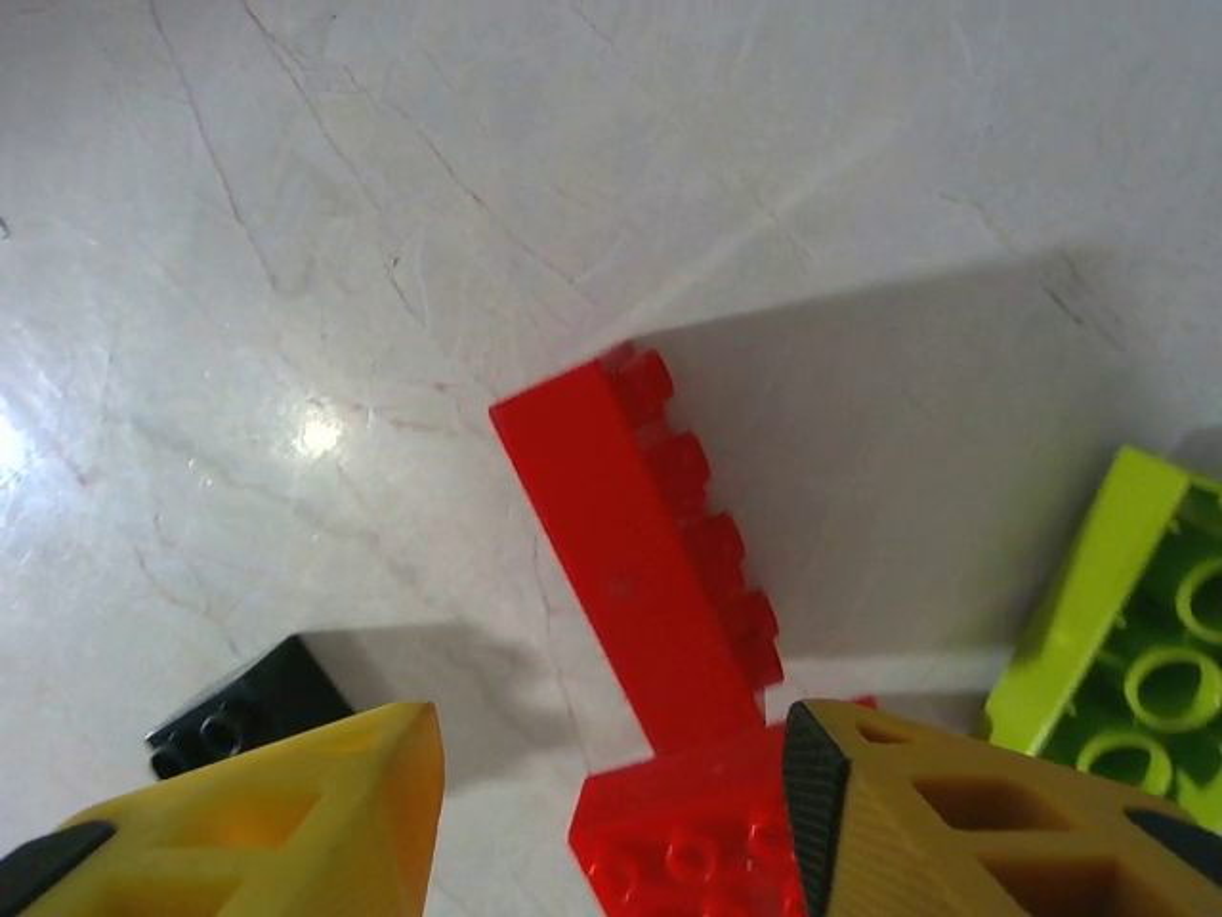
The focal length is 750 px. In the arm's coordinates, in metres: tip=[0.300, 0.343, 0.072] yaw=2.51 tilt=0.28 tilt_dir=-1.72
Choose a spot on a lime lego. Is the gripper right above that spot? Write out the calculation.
Lime lego: at (1127, 650)
Where the gripper would land: (634, 651)
Gap right in the picture ~ 0.077 m
Gap up in the picture ~ -0.001 m
Picture right, in the arm's axes = (cos(yaw), sin(yaw)) = (cos(2.51), sin(2.51)) = (-0.807, 0.590)
Picture up, in the arm's axes = (-sin(yaw), cos(yaw)) = (-0.590, -0.807)
Move = gap right * picture right + gap up * picture up = 0.077 * (-0.807, 0.590) + (-0.001) * (-0.590, -0.807) = (-0.062, 0.046) m
Target = tip + move = (0.300, 0.343) + (-0.062, 0.046) = (0.238, 0.389) m
Distance to move = sqrt((-0.062)**2 + 0.046**2) = 0.077 m
Lined up (within 0.02 m)? 0.077 >= 0.02, so no
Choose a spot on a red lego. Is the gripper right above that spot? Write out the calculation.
Red lego: at (631, 554)
Where the gripper would land: (634, 651)
Gap right in the picture ~ 0.000 m
Gap up in the picture ~ 0.016 m
Picture right, in the arm's axes = (cos(yaw), sin(yaw)) = (cos(2.51), sin(2.51)) = (-0.807, 0.590)
Picture up, in the arm's axes = (-sin(yaw), cos(yaw)) = (-0.590, -0.807)
Move = gap right * picture right + gap up * picture up = 0.000 * (-0.807, 0.590) + 0.016 * (-0.590, -0.807) = (-0.009, -0.013) m
Target = tip + move = (0.300, 0.343) + (-0.009, -0.013) = (0.291, 0.330) m
Distance to move = sqrt((-0.009)**2 + (-0.013)**2) = 0.016 m
Lined up (within 0.02 m)? 0.016 < 0.02, so yes
